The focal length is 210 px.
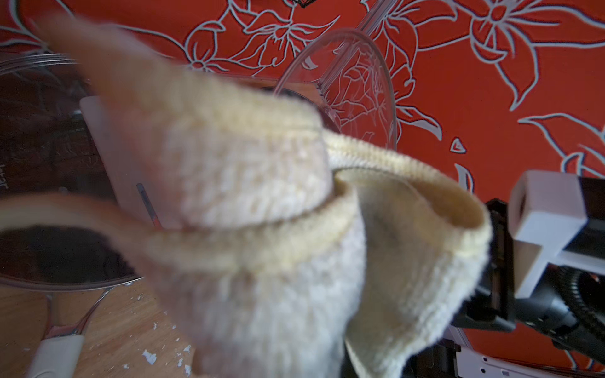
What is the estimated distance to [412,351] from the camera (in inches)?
2.88

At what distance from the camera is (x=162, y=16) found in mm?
406

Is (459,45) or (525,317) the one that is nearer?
(525,317)

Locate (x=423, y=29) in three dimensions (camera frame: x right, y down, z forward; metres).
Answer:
(0.321, -0.392, 0.576)

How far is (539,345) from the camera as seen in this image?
537 millimetres

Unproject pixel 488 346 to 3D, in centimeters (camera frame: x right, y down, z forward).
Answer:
(53.9, 45.4, 62.3)

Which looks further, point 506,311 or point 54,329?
point 54,329

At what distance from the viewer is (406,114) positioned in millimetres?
661

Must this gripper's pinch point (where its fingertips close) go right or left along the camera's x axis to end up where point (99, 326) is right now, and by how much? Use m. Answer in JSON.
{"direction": "left", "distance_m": 0.265}

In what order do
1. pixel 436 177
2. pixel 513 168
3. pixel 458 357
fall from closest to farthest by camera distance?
pixel 436 177
pixel 458 357
pixel 513 168

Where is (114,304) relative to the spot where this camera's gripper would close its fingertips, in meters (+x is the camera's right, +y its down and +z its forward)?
(-0.260, 0.103, 0.190)

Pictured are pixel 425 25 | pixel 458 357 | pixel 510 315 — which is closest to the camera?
pixel 510 315

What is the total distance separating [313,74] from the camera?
2.576ft

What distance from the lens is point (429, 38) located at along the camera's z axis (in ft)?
1.877

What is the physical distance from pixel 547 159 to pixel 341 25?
24.02 inches

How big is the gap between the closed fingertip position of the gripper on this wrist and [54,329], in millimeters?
265

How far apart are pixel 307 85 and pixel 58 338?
0.782m

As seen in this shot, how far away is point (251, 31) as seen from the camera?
52.1cm

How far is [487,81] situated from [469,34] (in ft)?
0.384

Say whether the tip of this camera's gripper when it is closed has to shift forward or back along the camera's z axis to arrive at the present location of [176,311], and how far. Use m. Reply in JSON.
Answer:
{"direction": "back", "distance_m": 0.039}

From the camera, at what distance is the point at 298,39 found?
2.004 ft

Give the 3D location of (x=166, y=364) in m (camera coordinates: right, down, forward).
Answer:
(-0.045, 0.055, 0.068)

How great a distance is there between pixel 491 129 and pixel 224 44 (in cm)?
68.4

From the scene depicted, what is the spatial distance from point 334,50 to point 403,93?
27.6cm

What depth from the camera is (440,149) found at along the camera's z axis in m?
0.616

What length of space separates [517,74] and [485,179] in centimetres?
23.4

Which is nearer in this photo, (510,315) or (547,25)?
(510,315)
